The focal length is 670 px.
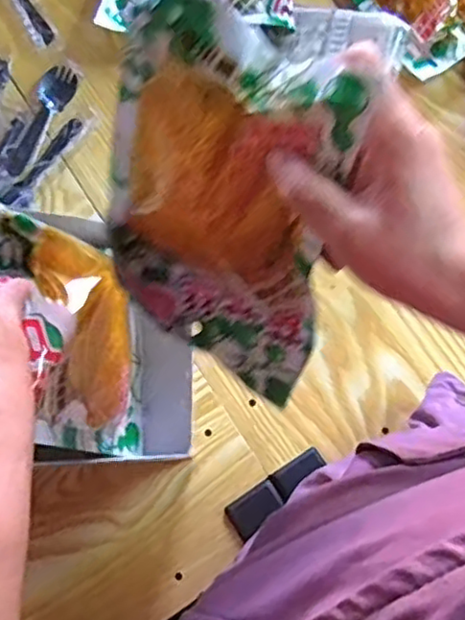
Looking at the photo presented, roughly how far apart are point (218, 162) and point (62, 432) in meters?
0.192

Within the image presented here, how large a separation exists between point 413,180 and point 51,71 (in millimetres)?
416

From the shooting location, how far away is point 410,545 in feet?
0.757

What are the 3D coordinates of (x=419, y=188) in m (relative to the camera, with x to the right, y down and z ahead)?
(0.082, -0.053, 0.289)

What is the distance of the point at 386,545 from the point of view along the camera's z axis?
0.792ft

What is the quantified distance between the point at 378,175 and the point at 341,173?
0.017 meters

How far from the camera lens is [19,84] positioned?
589mm

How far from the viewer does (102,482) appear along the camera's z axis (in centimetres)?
51.8

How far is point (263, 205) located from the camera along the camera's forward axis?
32.9 centimetres

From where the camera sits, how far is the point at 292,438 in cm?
52.6

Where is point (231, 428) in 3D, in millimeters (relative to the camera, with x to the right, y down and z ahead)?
(-1, 92, 528)

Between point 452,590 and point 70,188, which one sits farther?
point 70,188

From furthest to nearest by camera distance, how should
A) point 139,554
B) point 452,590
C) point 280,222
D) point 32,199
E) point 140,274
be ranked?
point 32,199
point 139,554
point 140,274
point 280,222
point 452,590

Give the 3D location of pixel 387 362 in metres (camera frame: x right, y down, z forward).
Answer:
(0.124, 0.042, 0.536)

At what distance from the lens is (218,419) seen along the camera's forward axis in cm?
53.0

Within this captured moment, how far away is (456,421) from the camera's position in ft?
1.451

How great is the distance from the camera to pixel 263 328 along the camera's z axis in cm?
40.5

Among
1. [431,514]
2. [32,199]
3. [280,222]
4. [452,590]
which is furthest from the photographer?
[32,199]

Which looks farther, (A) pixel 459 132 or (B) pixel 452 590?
(A) pixel 459 132

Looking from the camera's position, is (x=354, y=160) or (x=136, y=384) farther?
(x=136, y=384)

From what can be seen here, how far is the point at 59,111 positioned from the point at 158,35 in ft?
0.966

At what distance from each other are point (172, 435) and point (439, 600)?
0.380 metres

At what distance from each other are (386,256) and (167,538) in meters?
0.316
